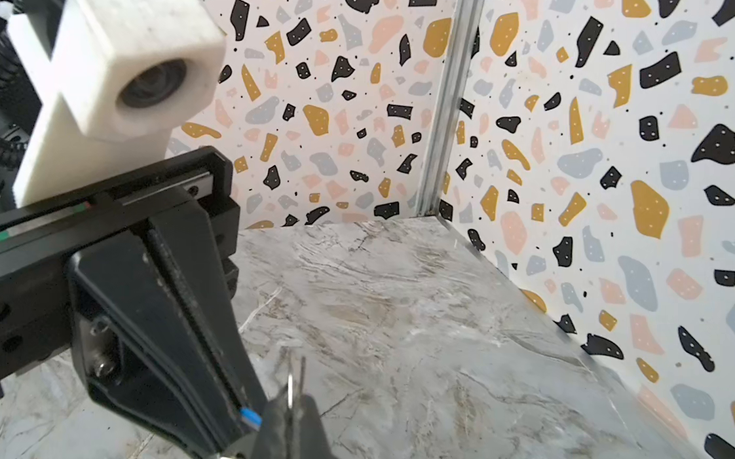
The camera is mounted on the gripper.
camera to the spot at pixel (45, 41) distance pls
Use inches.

3.5 inches.

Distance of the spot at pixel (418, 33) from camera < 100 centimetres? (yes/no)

Yes.

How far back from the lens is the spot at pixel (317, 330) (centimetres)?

56.6 centimetres.

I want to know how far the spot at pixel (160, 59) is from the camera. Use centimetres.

9.1 centimetres.

